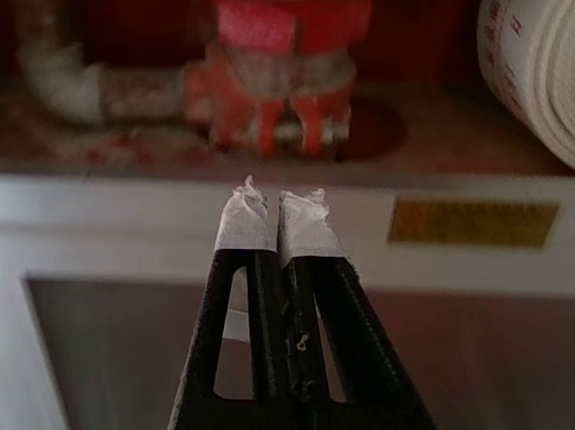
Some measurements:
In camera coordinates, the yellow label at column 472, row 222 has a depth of 361 millimetres.
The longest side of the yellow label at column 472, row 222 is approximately 93 millimetres.
